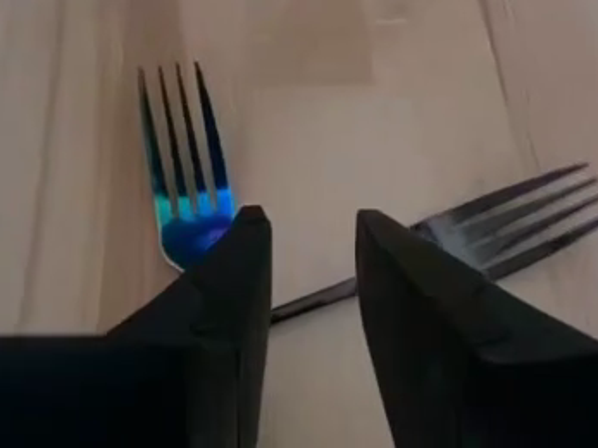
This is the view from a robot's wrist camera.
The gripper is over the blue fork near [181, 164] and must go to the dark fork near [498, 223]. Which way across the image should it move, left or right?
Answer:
right
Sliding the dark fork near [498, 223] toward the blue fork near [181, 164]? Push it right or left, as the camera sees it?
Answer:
left
